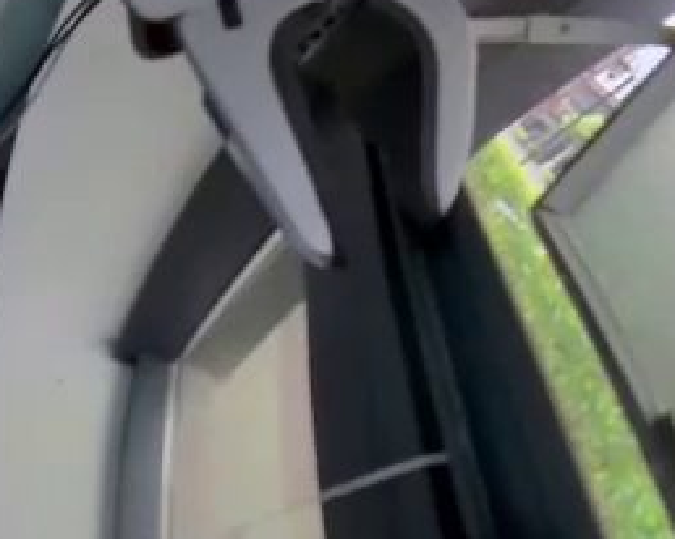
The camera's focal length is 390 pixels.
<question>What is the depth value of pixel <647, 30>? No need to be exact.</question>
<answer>0.34 m.</answer>
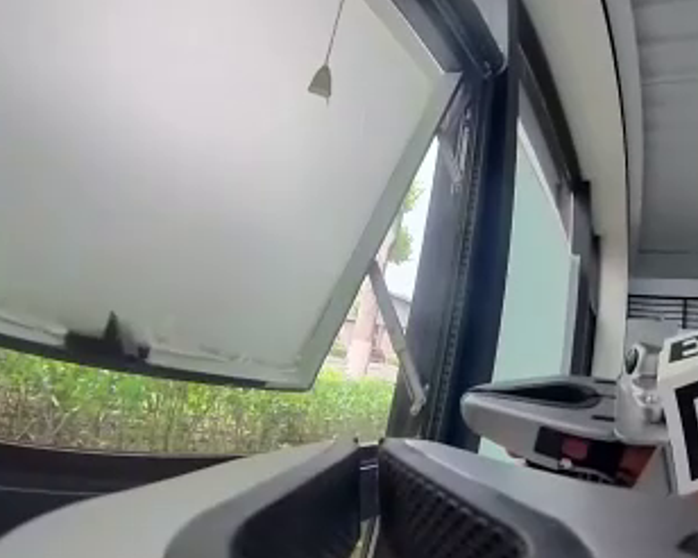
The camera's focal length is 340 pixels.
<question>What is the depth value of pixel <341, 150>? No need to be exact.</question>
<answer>0.61 m.</answer>
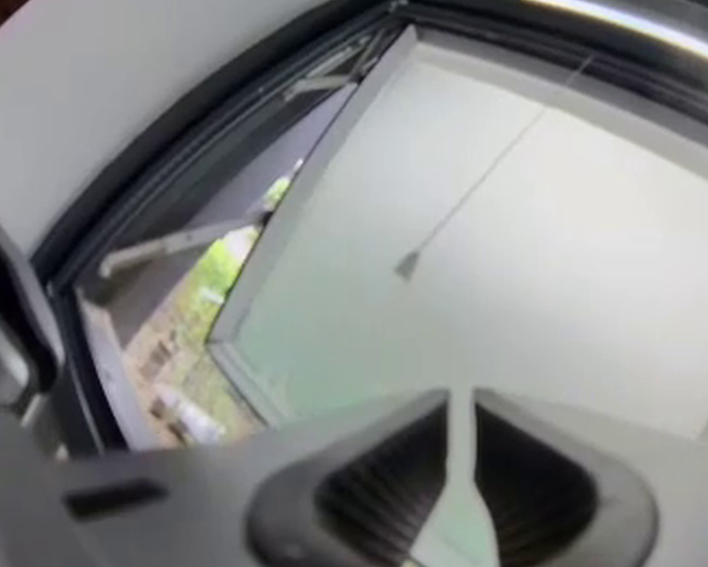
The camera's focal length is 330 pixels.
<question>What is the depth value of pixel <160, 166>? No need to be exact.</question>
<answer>0.45 m.</answer>
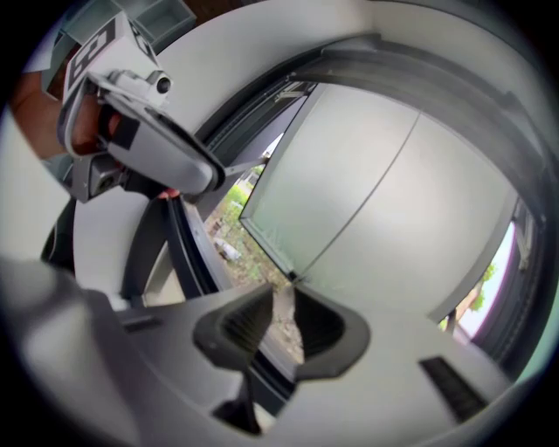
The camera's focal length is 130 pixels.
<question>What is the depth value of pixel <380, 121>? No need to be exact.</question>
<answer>0.30 m.</answer>
